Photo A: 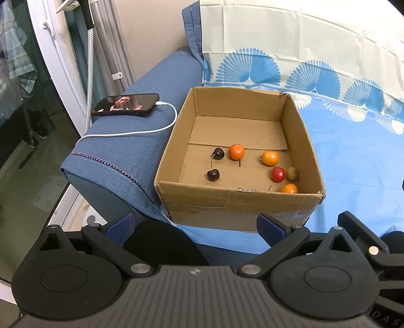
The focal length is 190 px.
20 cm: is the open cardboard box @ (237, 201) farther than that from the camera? yes
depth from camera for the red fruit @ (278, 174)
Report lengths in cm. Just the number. 37.1
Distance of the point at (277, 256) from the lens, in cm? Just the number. 6.6
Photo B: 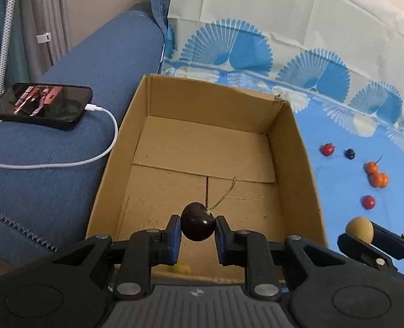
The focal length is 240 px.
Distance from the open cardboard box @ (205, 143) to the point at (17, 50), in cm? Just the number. 67.4
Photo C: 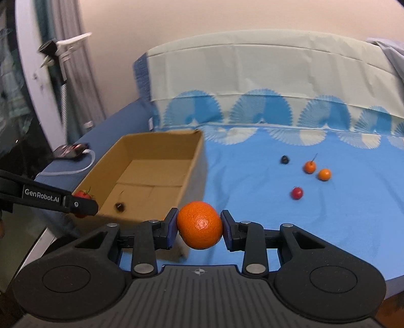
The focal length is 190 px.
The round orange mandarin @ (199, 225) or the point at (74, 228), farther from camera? point at (74, 228)
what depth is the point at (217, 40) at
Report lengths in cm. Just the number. 65.8
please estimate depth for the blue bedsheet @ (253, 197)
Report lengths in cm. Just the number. 47.4
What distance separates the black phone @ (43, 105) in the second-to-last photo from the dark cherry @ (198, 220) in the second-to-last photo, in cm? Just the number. 26.2
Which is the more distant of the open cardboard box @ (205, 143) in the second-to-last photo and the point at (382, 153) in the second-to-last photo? point at (382, 153) in the second-to-last photo
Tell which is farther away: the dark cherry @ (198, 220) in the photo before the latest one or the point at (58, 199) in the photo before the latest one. point at (58, 199) in the photo before the latest one
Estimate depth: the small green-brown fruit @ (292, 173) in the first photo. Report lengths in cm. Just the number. 36.7
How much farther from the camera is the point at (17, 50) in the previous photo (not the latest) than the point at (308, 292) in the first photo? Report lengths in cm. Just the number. 45.8
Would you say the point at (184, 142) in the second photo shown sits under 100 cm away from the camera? yes
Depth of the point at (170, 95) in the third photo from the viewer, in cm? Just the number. 79.0
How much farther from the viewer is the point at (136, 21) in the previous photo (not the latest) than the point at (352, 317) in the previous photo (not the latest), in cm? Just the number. 48.0
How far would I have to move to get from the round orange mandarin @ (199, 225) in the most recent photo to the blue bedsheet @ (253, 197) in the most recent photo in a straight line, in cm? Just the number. 38.7
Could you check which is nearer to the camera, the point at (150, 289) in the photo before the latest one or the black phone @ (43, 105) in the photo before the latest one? point at (150, 289) in the photo before the latest one
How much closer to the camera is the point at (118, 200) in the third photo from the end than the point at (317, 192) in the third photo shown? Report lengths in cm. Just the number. 14.9
